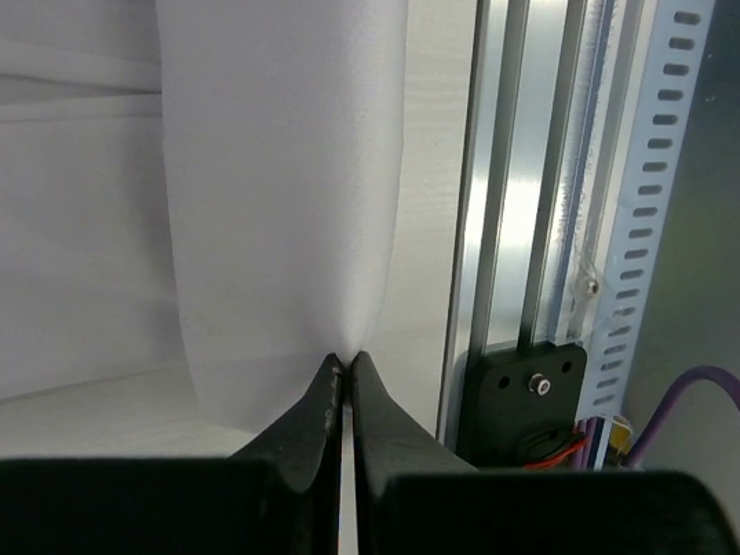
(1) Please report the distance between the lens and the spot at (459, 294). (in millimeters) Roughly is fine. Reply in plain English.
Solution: Roughly 241 millimeters.
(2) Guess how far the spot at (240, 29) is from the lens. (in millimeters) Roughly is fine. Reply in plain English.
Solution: Estimated at 126 millimeters.
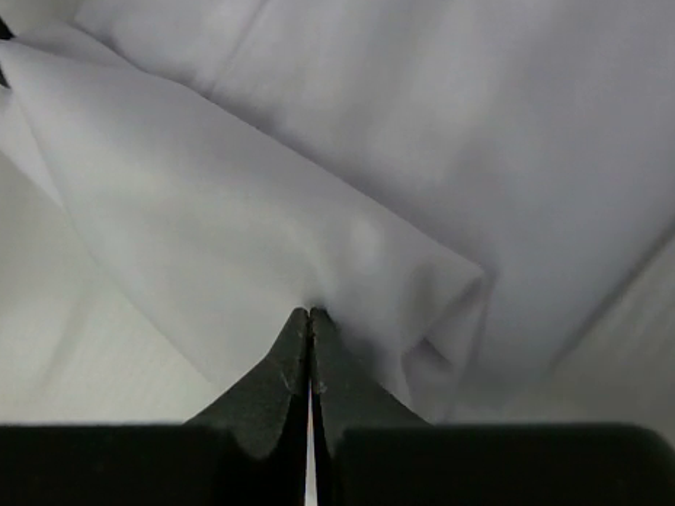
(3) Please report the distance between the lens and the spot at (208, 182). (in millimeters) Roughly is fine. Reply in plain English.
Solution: Roughly 164 millimeters.
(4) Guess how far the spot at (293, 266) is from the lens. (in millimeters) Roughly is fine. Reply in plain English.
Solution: Estimated at 155 millimeters.
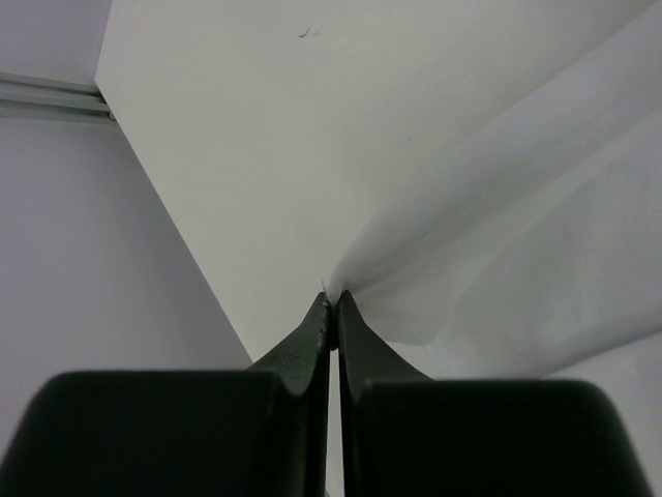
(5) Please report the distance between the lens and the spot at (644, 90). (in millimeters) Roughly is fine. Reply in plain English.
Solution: Roughly 133 millimeters.
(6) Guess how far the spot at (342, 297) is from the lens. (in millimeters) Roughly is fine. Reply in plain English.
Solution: Estimated at 139 millimeters.
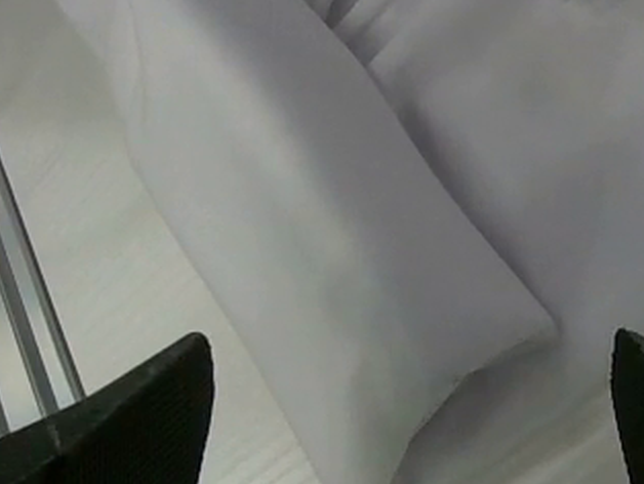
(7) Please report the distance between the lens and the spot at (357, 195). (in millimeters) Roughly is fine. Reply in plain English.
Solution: Roughly 192 millimeters.
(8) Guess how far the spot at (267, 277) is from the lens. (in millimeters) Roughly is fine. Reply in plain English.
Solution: Estimated at 211 millimeters.
